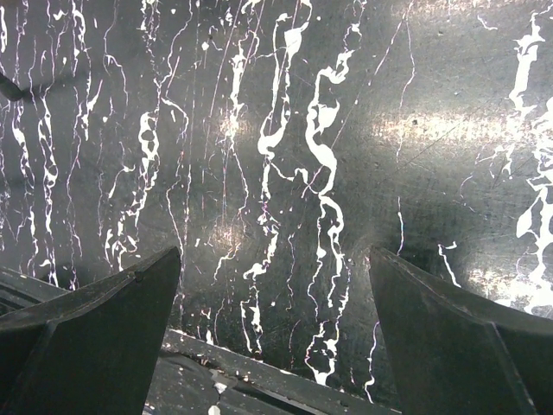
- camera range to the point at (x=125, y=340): 9.7 centimetres.
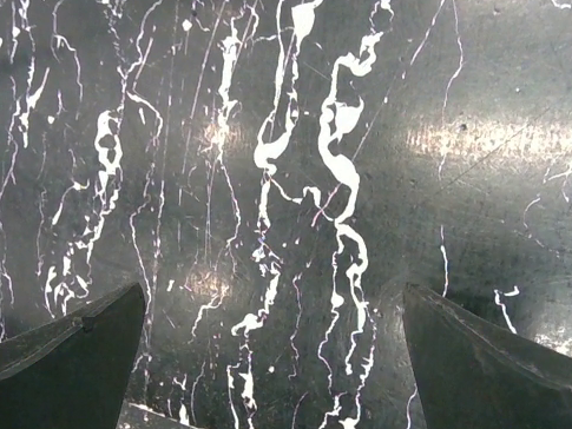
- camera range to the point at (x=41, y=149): 35.3 centimetres.
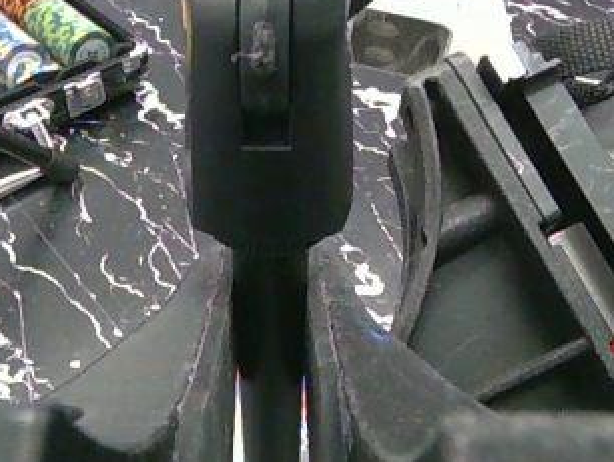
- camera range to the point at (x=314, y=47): 9.1 centimetres.
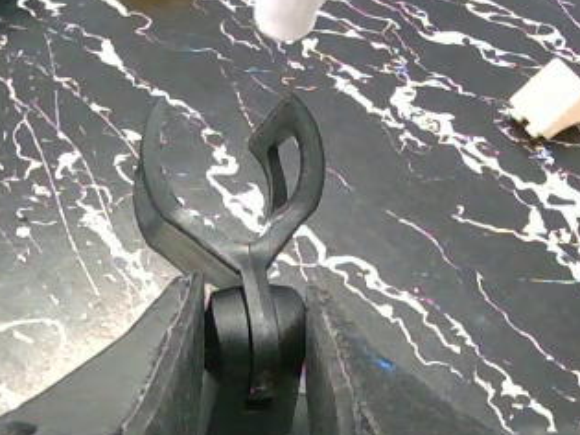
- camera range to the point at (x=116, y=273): 36.5 centimetres.
